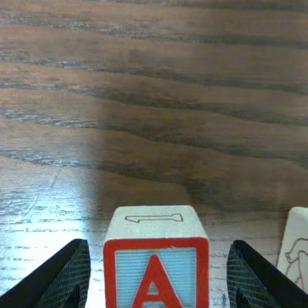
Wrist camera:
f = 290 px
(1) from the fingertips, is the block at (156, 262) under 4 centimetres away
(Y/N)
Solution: Y
